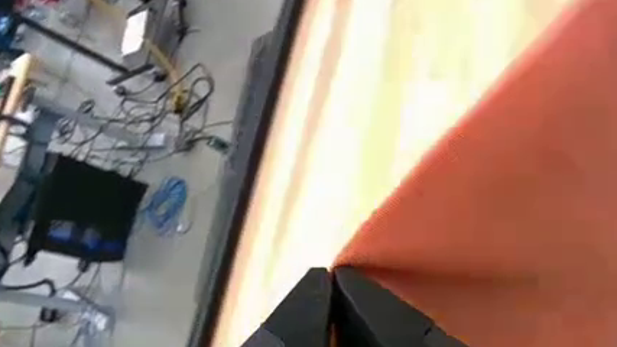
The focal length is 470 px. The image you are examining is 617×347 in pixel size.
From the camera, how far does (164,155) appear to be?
252.4 cm

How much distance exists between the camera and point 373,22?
49.7 cm

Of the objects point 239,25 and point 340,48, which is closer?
point 340,48

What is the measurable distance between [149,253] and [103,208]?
37.5 cm

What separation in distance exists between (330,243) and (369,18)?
0.241 metres

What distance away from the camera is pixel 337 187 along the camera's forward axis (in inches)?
17.80

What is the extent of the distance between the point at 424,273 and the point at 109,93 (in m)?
3.303

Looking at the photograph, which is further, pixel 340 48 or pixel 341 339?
pixel 340 48

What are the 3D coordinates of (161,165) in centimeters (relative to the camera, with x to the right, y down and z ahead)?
(-79.7, -4.2, 250.0)

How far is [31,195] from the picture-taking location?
2275 millimetres

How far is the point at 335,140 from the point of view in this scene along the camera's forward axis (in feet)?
1.556

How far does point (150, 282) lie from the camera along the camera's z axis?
220.7cm

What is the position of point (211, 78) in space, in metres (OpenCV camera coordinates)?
(-0.502, -0.485, 2.430)

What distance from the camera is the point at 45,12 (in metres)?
3.095

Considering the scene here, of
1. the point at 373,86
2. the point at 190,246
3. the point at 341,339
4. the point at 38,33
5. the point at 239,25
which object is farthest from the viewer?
the point at 38,33

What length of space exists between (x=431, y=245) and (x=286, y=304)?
0.160 feet

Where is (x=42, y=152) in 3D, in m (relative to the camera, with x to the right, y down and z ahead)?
(-1.345, -0.107, 2.308)

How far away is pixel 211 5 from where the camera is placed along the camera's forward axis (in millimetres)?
2719

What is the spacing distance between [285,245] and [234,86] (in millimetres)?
1881

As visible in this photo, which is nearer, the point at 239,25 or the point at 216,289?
the point at 216,289

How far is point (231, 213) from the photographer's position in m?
0.533

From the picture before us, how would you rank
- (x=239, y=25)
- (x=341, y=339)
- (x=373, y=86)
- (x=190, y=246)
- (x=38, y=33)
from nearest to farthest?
(x=341, y=339)
(x=373, y=86)
(x=190, y=246)
(x=239, y=25)
(x=38, y=33)

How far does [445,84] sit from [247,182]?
0.246 meters
